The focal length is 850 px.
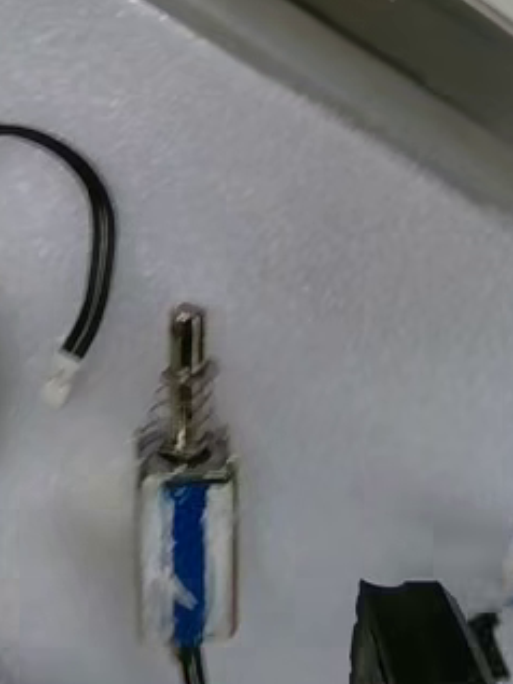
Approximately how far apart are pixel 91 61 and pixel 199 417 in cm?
6.0

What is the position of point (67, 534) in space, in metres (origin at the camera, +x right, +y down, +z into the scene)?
(-0.032, 0.032, 0.148)

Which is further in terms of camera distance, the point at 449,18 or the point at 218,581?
the point at 218,581

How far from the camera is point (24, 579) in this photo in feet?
0.49

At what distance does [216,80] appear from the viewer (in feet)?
0.40

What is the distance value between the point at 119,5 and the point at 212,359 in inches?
2.26

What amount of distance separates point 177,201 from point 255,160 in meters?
0.01

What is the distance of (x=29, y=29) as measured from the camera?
0.374ft

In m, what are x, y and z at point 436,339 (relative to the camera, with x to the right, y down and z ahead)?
(0.029, -0.001, 0.144)

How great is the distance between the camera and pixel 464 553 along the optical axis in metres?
0.16

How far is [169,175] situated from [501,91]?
4.9cm

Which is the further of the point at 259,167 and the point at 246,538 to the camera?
the point at 246,538

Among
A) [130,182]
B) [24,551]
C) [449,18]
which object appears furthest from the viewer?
[24,551]

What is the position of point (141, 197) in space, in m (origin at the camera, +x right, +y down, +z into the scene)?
(-0.017, -0.022, 0.127)

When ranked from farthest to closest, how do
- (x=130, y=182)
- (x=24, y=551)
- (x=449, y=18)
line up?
1. (x=24, y=551)
2. (x=130, y=182)
3. (x=449, y=18)

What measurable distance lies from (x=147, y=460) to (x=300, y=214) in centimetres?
4.7

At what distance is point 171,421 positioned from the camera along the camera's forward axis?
0.463ft

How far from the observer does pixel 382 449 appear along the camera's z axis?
151 mm

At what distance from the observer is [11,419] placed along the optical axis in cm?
13.8

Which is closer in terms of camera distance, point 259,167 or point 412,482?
point 259,167

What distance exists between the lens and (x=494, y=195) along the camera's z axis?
0.437ft

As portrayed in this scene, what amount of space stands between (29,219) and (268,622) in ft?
0.28

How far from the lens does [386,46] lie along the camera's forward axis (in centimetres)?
10.0
